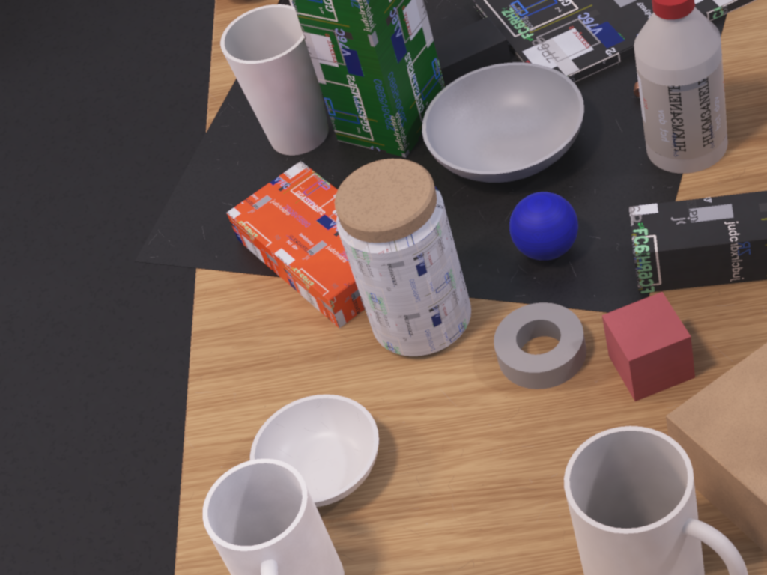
the cup near column 279, row 78 observed depth:
47 inches
farther from lens, the bottle near column 681, row 87 or the block near column 471, row 49:
the block
depth reading for the bowl near column 503, row 121:
49 inches
